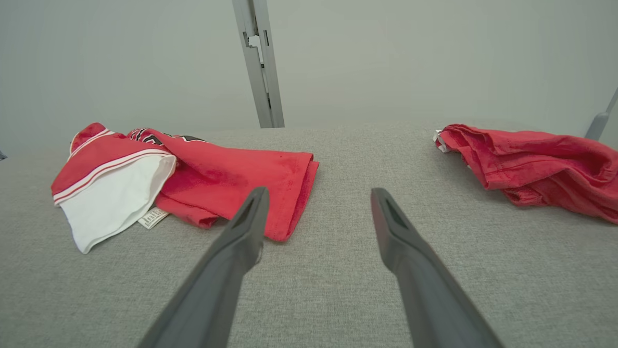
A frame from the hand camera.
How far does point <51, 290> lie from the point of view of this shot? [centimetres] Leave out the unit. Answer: 21.3
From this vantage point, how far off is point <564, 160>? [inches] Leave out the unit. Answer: 8.7
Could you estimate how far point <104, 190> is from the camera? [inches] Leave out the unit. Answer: 11.9
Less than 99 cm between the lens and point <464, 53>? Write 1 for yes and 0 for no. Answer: 1
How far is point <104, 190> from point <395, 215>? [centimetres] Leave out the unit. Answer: 34.4
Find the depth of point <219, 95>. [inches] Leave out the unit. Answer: 29.0
